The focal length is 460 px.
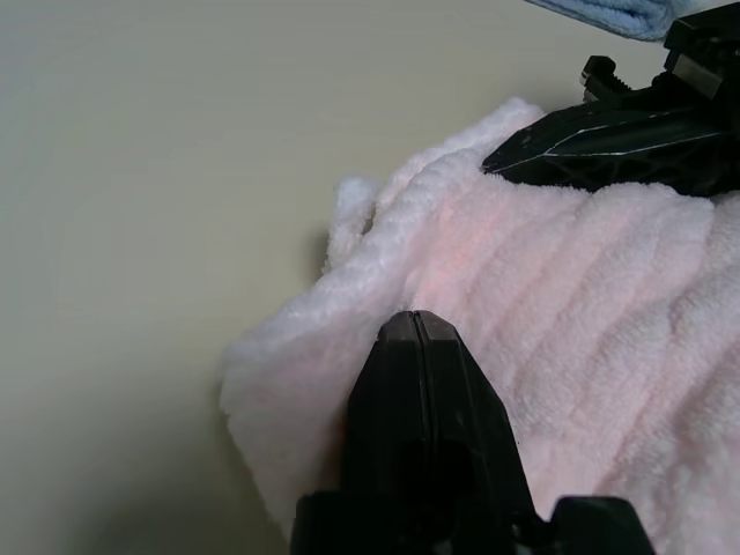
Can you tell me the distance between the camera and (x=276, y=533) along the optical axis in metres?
0.108

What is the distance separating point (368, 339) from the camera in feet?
0.494

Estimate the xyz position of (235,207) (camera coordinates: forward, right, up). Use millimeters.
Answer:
(167, -50, 28)

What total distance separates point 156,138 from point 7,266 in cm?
7.4

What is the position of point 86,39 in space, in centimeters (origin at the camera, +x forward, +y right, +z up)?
(22.0, -13.8, 11.9)

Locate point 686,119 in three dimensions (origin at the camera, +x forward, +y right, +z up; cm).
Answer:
(15.6, 10.8, 5.7)

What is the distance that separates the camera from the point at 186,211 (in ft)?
0.535

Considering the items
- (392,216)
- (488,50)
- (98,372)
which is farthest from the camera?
(488,50)

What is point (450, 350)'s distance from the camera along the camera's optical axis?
0.129 m

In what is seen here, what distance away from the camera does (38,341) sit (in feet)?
0.420

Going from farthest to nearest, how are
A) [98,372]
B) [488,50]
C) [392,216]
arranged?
1. [488,50]
2. [392,216]
3. [98,372]

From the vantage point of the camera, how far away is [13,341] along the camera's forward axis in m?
0.127

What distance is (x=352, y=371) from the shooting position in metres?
0.143

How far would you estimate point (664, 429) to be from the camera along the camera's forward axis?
0.133 metres

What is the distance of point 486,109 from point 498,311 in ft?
0.383

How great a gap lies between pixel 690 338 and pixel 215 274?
0.510 feet

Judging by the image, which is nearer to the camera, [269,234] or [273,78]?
[269,234]

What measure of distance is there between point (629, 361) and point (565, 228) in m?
0.059

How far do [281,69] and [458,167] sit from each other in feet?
0.339

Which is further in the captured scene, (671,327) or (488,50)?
(488,50)

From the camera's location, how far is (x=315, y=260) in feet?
0.516

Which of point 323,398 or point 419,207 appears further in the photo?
point 419,207

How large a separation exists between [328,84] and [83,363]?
0.165 meters
